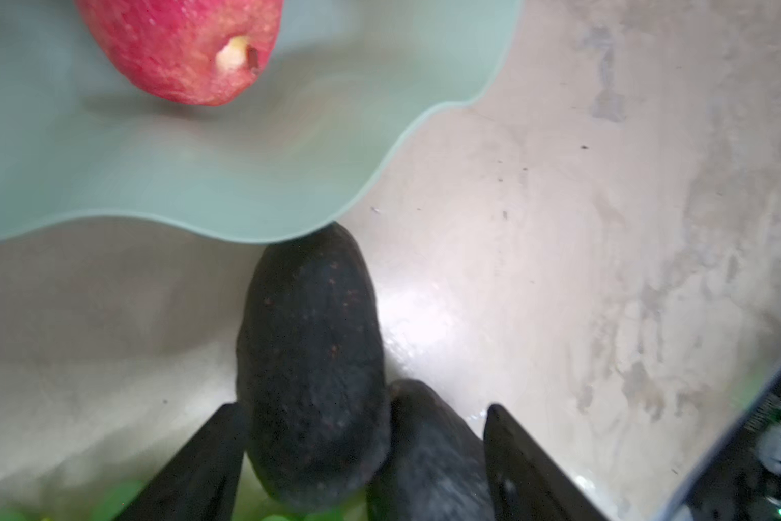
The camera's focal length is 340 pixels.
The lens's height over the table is 0.151m.
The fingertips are 0.063m off the table.
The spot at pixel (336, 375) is 0.050m above the table.
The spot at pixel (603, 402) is 0.000m above the table.
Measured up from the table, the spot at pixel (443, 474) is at 0.045m.
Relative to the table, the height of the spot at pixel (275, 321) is 0.041m.
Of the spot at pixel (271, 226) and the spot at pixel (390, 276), the spot at pixel (271, 226) is higher.
